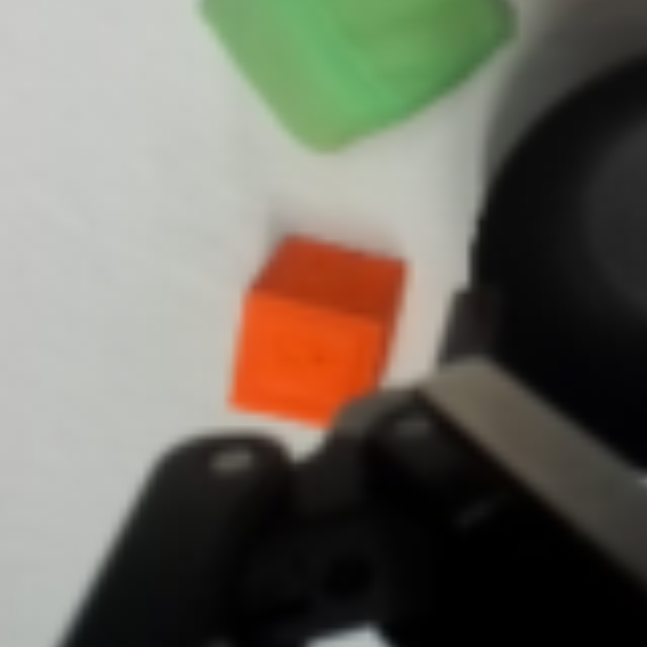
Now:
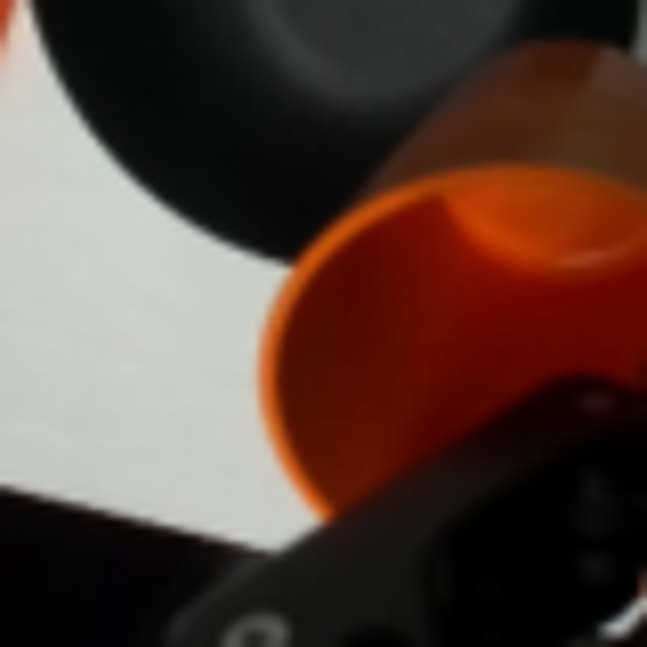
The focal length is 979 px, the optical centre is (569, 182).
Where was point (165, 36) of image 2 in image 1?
[553, 323]
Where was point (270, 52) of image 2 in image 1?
[619, 309]
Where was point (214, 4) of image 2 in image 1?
[575, 286]
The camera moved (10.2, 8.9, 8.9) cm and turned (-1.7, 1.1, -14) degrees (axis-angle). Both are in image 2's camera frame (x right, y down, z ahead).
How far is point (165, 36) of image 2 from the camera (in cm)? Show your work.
Match in image 1: (553, 323)
Lens distortion: small
Without the rotation = (553, 323) rotated by (1.7, -1.1, 14) degrees = (504, 284)
Disparity in x = 504 - 165 = 339 px
Pixels from centre = 504 - 569 = -65 px
Depth = (focal length * move right - pixels from centre * move ahead) / disparity = (979 * 10.2 - (-65) * 8.9) / 339 = (9985.8 - (-578.5)) / 339 = 10564.3 / 339 = 31.2 cm
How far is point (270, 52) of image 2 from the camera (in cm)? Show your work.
Match in image 1: (619, 309)
Lens distortion: small
Without the rotation = (619, 309) rotated by (1.7, -1.1, 14) degrees = (572, 286)
Disparity in x = 572 - 270 = 302 px
Pixels from centre = 572 - 569 = 3 px
Depth = (focal length * move right - pixels from centre * move ahead) / disparity = (979 * 10.2 - 3 * 8.9) / 302 = (9985.8 - 26.7) / 302 = 9959.1 / 302 = 33.0 cm
